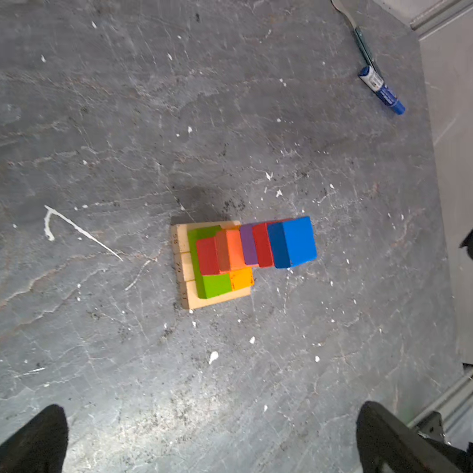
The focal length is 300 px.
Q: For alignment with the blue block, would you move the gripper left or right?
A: right
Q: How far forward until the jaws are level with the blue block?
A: roughly 4.9 inches
